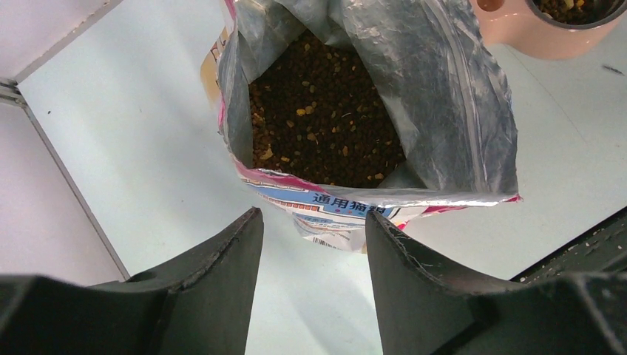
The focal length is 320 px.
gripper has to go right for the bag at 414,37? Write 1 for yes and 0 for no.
1

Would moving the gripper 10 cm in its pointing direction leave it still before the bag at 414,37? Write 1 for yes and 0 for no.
1

